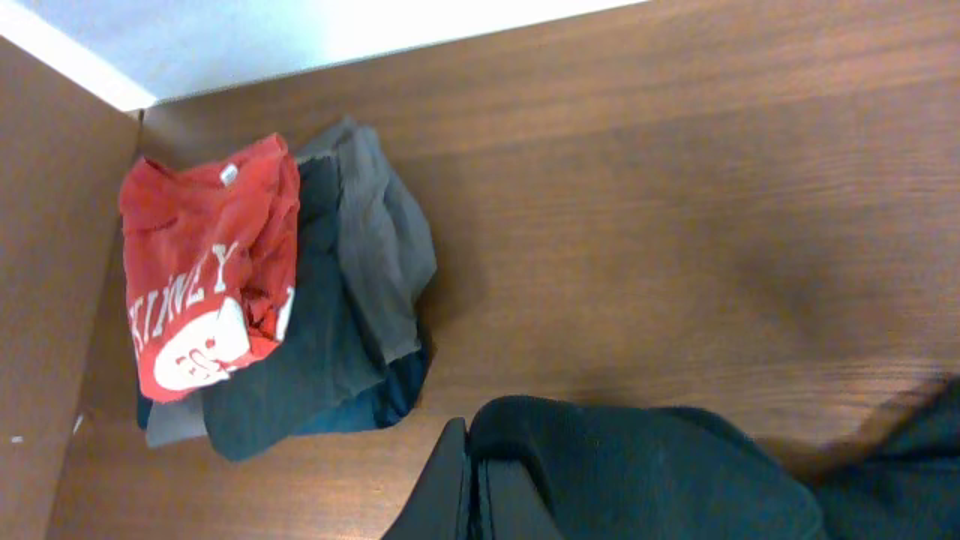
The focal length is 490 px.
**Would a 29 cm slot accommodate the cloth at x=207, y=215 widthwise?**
yes

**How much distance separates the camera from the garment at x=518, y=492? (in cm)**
approximately 6.5 cm

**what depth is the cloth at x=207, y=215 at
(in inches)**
approximately 15.7 in

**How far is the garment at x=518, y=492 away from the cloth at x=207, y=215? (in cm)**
approximately 41.2 cm

